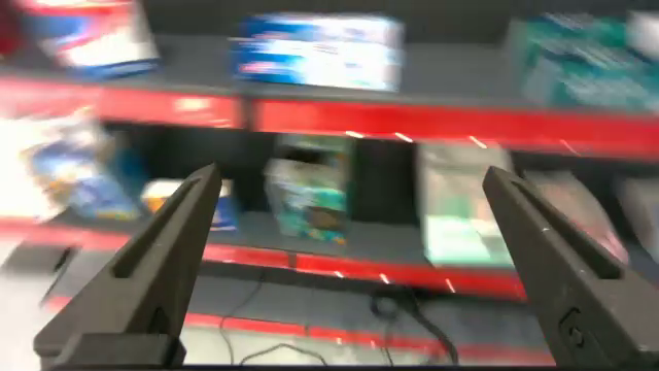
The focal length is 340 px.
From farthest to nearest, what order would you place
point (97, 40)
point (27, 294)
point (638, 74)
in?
point (27, 294) → point (97, 40) → point (638, 74)

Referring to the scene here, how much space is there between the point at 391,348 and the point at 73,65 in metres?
0.93

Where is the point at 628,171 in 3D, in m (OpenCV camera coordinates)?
(0.659, -0.040, 0.752)

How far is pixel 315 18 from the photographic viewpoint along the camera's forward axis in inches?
17.36

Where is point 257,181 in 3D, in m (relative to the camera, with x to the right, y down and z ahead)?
(-0.177, -0.019, 0.826)

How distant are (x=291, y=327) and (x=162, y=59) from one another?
750mm

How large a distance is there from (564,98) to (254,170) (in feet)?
2.14

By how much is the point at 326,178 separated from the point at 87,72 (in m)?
0.37

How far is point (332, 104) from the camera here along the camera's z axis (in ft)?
1.30

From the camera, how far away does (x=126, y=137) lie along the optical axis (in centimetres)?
69.8

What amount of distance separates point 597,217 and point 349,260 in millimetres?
502

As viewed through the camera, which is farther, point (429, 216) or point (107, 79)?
point (429, 216)

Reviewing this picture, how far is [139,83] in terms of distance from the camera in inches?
16.58

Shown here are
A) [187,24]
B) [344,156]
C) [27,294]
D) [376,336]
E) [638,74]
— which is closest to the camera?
[638,74]

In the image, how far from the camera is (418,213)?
0.76 metres

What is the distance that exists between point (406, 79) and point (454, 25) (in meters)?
0.16

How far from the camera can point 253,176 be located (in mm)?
834

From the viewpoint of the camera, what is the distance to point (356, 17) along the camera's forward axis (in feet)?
1.45

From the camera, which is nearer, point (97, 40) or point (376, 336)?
point (97, 40)

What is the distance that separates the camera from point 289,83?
1.379ft

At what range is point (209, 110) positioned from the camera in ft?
1.38

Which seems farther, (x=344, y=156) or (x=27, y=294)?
(x=27, y=294)

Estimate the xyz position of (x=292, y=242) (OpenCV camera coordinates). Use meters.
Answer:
(-0.080, 0.112, 0.719)
